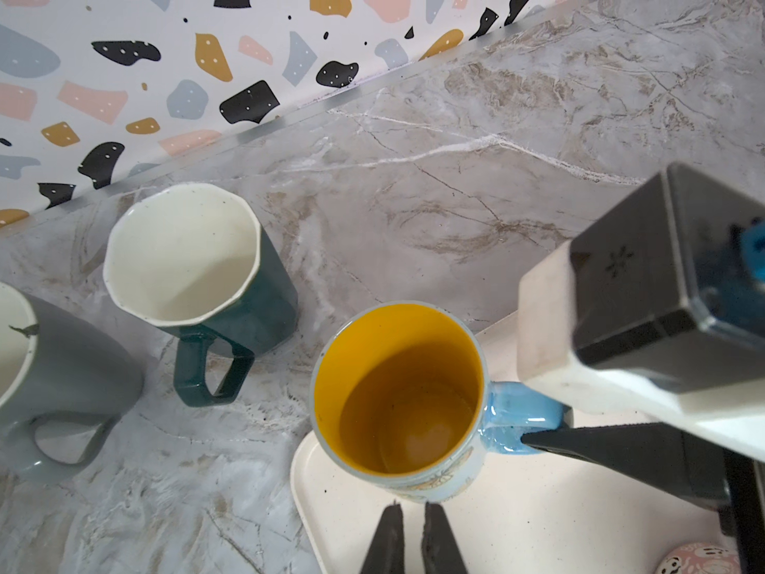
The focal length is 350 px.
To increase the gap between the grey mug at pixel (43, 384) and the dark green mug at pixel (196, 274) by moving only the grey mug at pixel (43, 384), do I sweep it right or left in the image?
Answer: Left.
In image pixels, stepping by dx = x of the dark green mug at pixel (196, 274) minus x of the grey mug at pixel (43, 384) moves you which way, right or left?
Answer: Right.
